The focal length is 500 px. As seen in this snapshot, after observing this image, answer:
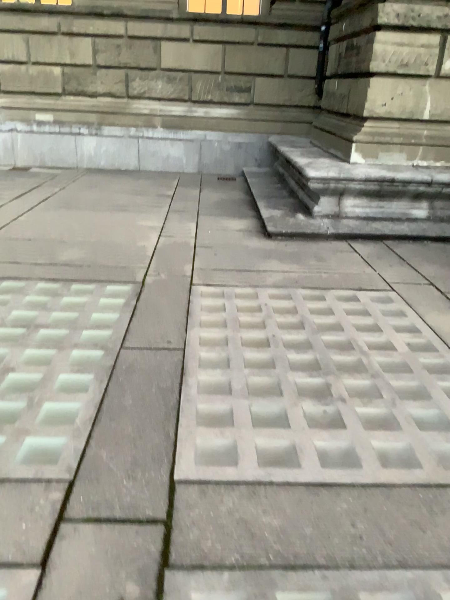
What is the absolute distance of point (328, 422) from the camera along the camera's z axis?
244 cm

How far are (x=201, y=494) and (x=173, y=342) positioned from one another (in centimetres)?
131

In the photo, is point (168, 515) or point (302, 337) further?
point (302, 337)

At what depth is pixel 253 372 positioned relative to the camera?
2859mm

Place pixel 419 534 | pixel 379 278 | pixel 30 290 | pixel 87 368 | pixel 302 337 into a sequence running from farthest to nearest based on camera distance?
pixel 379 278, pixel 30 290, pixel 302 337, pixel 87 368, pixel 419 534

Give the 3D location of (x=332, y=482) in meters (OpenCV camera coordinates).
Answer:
(0.45, 0.78, 2.04)

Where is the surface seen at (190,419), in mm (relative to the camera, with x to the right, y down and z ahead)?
(-166, 612, 2412)

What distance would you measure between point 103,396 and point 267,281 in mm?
2068

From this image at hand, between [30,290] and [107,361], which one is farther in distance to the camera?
[30,290]

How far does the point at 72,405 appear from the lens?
246 cm

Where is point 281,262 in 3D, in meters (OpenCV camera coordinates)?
(0.55, -0.30, 4.74)

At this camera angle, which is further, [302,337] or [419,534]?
[302,337]

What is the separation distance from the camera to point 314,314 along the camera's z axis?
3.67m

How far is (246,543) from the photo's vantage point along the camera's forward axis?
1.73 m

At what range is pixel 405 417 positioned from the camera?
2.49 m

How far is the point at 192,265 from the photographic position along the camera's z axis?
178 inches

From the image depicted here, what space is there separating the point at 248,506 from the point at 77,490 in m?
0.67

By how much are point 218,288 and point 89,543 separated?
2529 mm

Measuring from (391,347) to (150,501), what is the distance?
1974 mm

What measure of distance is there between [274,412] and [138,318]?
133cm

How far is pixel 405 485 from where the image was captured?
2.05m

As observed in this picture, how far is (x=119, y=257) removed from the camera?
4.60 m

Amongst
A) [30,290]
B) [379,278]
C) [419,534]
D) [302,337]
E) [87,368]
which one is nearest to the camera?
[419,534]
